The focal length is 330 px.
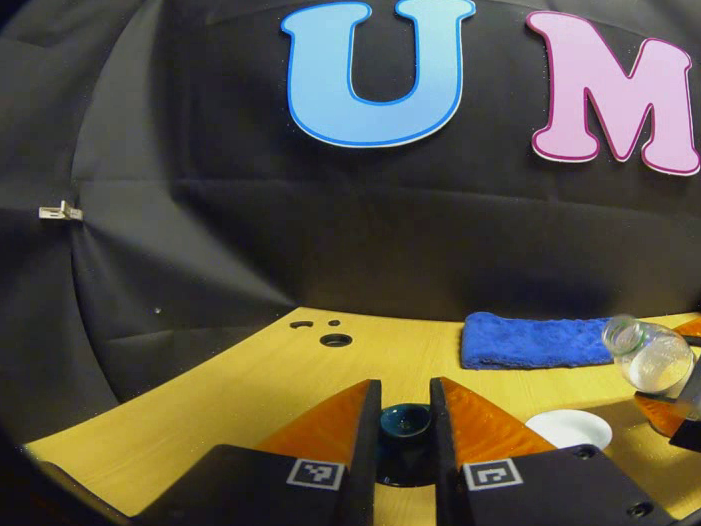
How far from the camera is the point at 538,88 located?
13.63 inches

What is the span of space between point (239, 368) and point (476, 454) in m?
0.395

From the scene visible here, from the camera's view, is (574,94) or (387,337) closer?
(574,94)

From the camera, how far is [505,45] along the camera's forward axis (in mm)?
334

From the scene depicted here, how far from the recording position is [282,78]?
0.438m

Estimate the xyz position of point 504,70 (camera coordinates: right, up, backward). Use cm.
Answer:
(22.4, 32.9, -35.2)

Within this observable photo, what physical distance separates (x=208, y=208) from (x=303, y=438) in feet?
1.927

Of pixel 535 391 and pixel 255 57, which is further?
pixel 255 57

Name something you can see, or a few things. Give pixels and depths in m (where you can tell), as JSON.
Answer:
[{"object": "dark teal teacup lid", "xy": [405, 423], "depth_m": 0.120}, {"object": "water bottle", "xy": [648, 355]}]

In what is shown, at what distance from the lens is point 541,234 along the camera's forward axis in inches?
17.02

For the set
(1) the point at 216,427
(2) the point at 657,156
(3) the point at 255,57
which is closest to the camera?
(1) the point at 216,427

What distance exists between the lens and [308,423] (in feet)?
0.358

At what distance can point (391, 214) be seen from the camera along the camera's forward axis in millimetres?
498

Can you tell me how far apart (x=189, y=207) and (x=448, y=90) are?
54.1 cm

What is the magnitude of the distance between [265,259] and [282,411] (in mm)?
375

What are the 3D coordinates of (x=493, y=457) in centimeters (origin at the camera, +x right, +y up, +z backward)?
(4.1, -7.1, -7.4)

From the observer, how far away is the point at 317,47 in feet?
1.306

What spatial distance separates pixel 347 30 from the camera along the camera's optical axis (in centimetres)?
37.9
